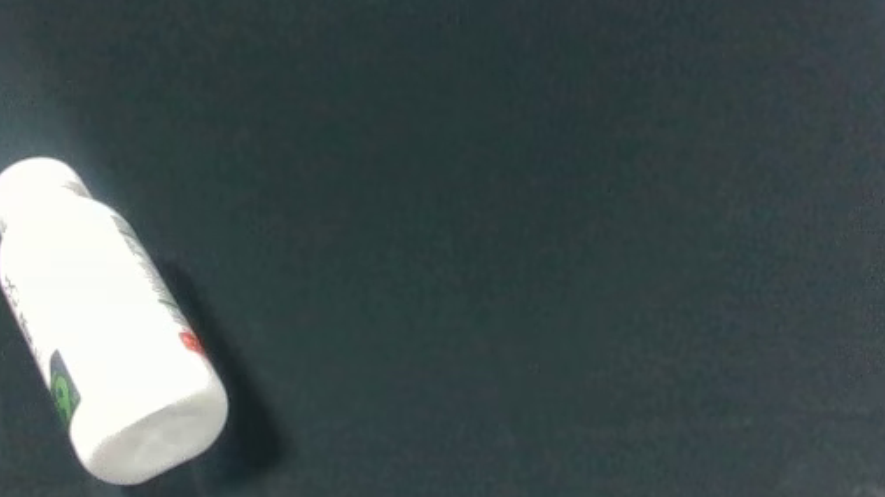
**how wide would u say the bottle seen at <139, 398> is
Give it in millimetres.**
Just about 53 millimetres.

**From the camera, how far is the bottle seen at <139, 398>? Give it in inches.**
The depth is 14.7 inches.

